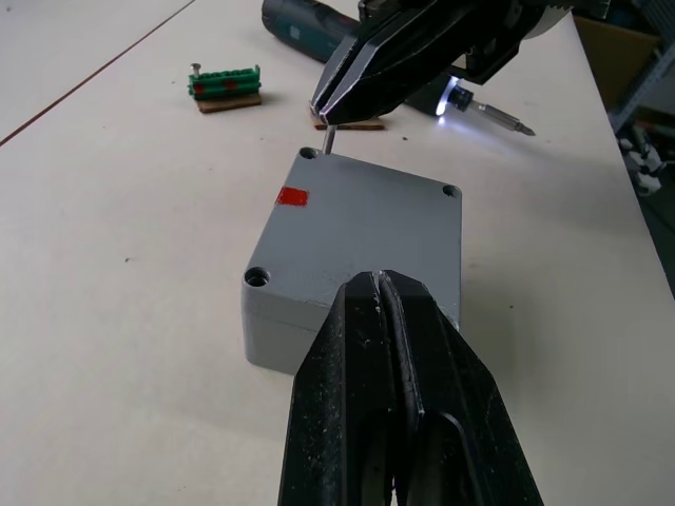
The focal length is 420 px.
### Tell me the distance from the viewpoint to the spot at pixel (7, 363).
roughly 15.7 cm

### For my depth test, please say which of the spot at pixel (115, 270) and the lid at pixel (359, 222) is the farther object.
the spot at pixel (115, 270)

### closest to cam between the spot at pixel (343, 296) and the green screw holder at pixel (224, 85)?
the spot at pixel (343, 296)

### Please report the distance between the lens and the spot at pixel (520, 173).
roughly 28.6 cm

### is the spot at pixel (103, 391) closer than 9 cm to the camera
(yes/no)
no

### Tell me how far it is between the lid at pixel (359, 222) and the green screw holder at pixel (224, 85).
roughly 17.3 cm

